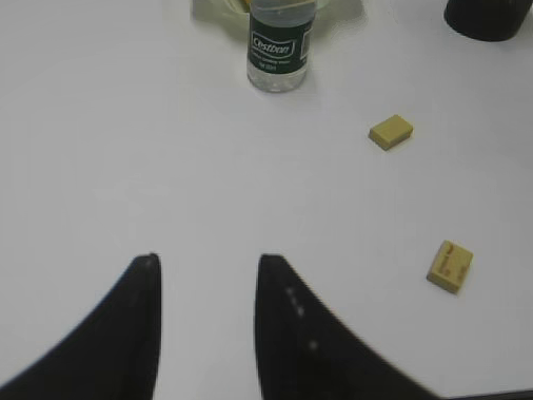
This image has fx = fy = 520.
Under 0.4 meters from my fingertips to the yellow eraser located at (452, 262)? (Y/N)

Y.

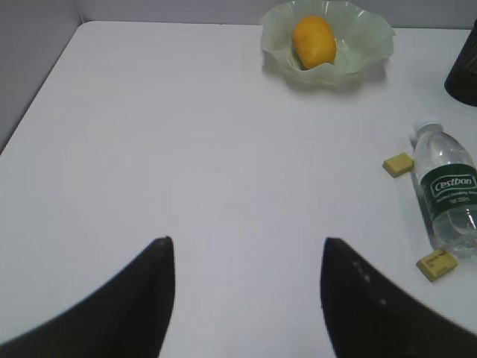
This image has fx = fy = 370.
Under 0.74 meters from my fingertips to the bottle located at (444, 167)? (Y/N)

Y.

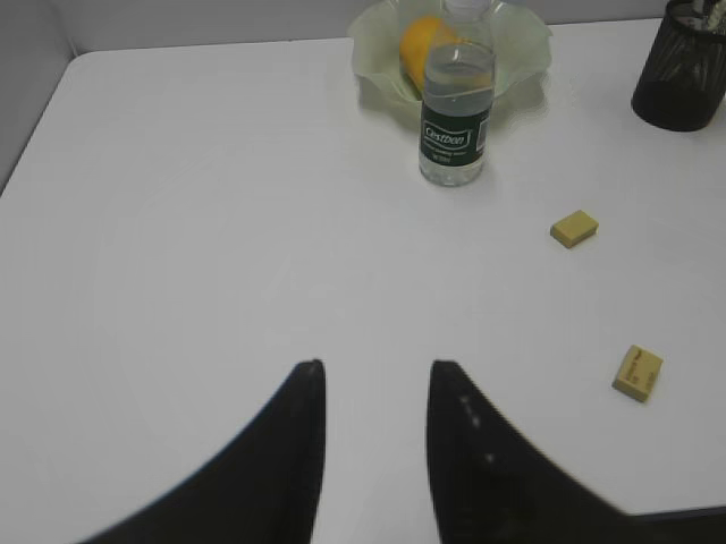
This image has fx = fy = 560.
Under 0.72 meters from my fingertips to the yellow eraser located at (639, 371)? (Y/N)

Y.

